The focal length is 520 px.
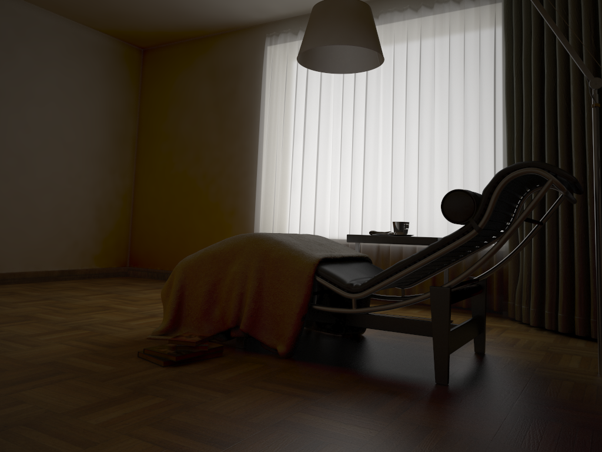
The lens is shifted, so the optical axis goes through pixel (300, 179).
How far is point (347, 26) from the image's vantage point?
98.5 inches

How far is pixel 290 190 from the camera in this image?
4.48m

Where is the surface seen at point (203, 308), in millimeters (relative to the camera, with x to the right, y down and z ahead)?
(-458, 602, 2430)

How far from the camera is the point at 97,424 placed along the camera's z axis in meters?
1.36

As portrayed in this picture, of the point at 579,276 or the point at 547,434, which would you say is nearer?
the point at 547,434

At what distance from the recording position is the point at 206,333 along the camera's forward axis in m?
2.22

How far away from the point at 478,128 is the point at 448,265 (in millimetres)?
1572

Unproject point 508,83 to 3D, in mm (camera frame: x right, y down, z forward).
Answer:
(1400, -642, 3498)

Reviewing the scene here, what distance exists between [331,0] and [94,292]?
2923mm

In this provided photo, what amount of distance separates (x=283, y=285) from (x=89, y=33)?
13.3ft

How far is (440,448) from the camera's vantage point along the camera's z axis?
1.29m

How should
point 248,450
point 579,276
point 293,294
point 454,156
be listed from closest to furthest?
point 248,450 < point 293,294 < point 579,276 < point 454,156

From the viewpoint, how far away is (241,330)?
2.23 m

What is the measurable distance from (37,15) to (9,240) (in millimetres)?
2022

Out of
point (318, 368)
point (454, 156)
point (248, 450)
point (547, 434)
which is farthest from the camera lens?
point (454, 156)

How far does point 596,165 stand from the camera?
2149mm

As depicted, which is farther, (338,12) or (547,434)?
(338,12)

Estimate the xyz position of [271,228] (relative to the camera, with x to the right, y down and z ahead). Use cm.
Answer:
(-26, 43, 455)

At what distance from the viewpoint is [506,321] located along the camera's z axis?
3.34 meters

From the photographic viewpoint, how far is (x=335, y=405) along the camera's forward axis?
1583 mm

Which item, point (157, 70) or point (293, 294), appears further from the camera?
point (157, 70)

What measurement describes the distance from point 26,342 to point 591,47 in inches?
126

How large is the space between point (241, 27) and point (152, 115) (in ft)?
4.53
